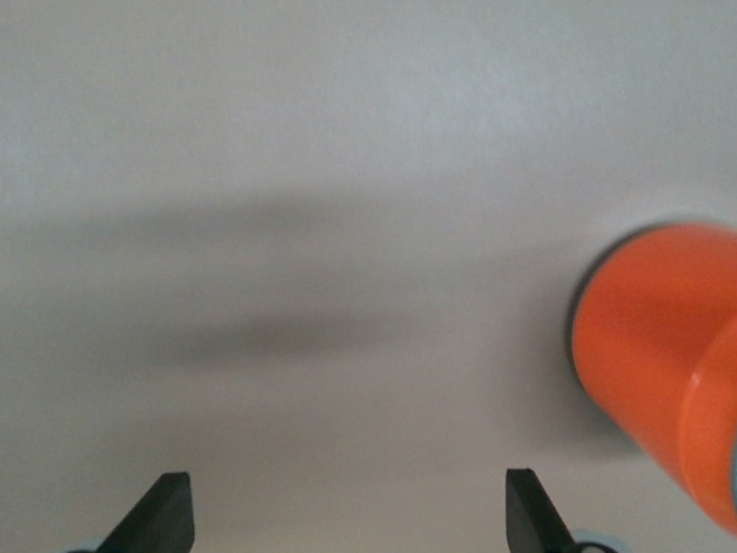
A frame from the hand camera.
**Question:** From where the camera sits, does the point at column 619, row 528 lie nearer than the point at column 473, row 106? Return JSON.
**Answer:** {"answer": false}

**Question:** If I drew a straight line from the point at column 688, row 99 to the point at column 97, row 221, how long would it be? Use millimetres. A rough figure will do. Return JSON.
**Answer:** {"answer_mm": 467}

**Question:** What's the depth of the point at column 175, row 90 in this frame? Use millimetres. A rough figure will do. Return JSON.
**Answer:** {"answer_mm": 397}

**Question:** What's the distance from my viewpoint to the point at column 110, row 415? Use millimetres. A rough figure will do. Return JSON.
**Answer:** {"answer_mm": 457}

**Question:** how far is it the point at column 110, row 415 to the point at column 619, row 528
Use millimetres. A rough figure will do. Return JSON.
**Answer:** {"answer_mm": 475}

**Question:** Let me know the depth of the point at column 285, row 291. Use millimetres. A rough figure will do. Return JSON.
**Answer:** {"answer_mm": 434}

